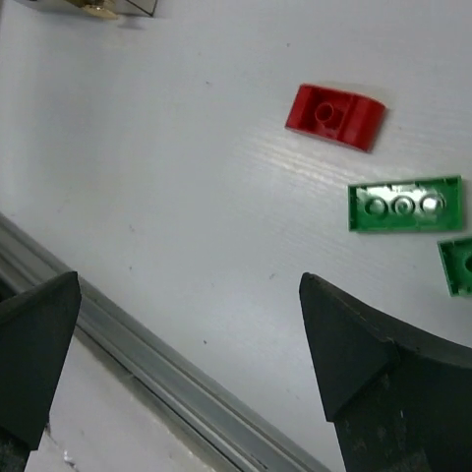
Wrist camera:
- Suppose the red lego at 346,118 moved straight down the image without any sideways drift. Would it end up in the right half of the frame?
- Yes.
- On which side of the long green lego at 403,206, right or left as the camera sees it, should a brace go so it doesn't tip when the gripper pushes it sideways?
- Right.
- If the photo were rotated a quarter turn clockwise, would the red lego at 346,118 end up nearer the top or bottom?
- Bottom.
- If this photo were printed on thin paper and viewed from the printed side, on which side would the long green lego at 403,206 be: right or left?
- Right.
